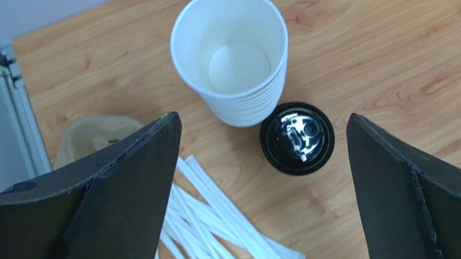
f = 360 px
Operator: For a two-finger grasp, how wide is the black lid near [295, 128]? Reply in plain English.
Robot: It measures about 9.0 centimetres.
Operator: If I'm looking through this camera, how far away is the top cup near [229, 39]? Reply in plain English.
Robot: It's 34.9 centimetres away.
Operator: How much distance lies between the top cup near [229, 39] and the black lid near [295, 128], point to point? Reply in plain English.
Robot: About 15.0 centimetres apart.
